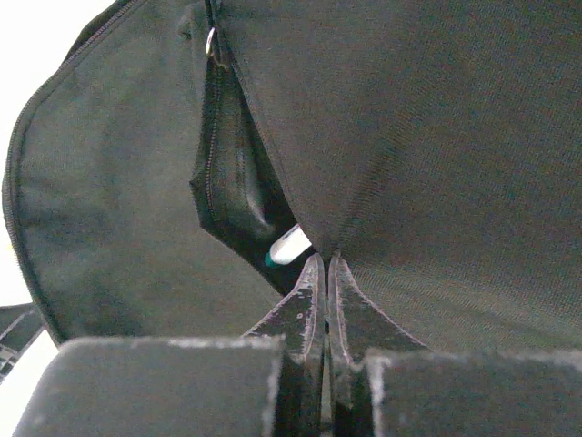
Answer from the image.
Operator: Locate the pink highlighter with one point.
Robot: I don't see a pink highlighter.
